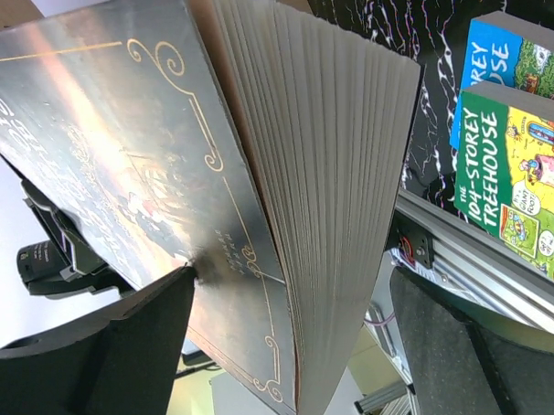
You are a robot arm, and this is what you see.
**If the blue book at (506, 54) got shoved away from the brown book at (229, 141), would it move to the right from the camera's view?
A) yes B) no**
A) yes

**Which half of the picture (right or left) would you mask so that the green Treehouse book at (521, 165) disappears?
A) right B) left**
A) right

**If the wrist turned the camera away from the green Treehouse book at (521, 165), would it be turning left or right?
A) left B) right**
A) left

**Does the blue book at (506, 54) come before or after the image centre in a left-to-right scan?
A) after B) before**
A) after

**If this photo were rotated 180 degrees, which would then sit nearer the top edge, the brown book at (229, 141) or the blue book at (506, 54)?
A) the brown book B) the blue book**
A) the brown book

